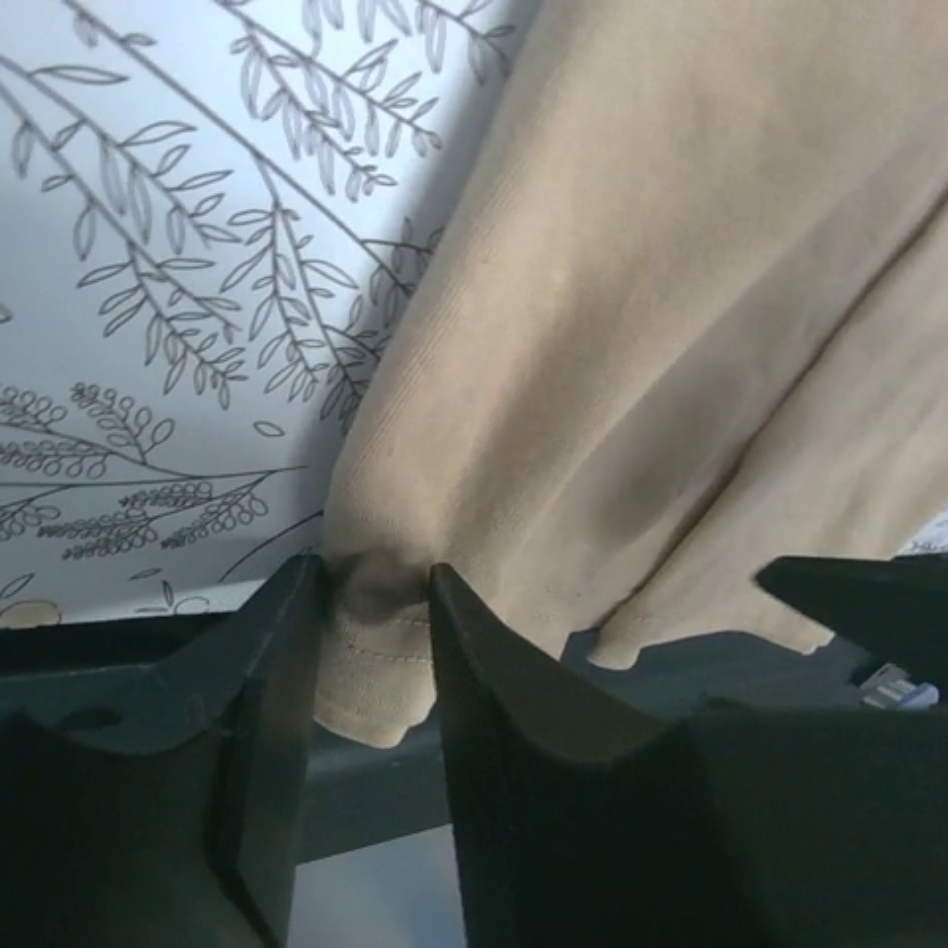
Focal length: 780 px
[request] Euclidean distance, fingertips → the tan cloth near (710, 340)?
[1] 1.8 cm [2] 3.8 cm [3] 8.0 cm [4] 0.9 cm
[reply] [3]
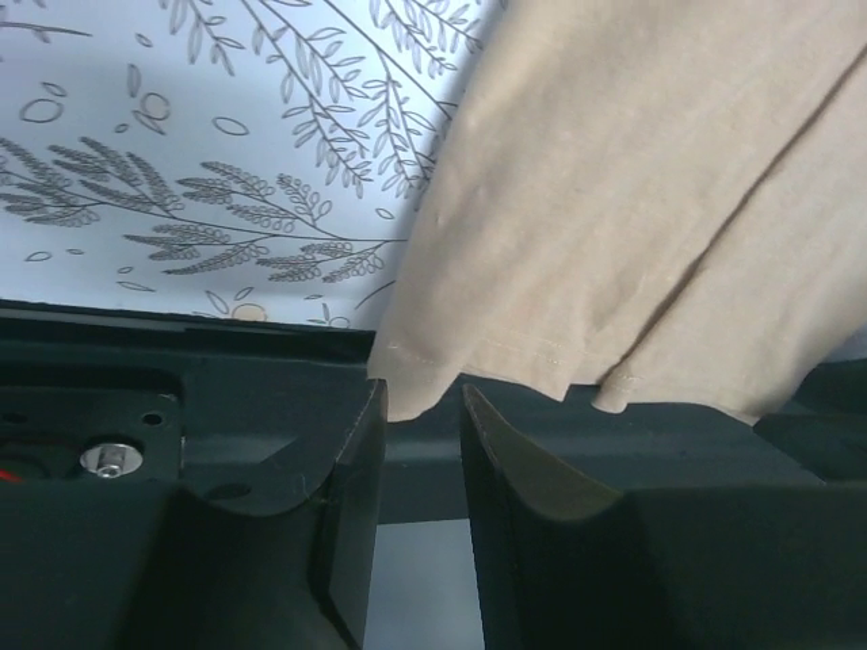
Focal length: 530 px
[request] Euclidean distance, fingertips → the tan cloth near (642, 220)?
[1] 9.7 cm [2] 14.5 cm [3] 6.5 cm
[reply] [1]
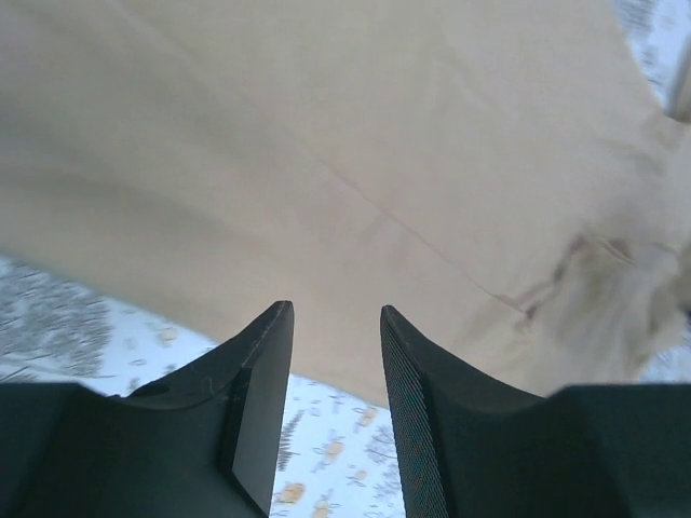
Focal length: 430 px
[request] Euclidean distance, fingertips → the tan cloth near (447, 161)?
[1] 28.3 cm [2] 17.3 cm [3] 10.6 cm
[reply] [2]
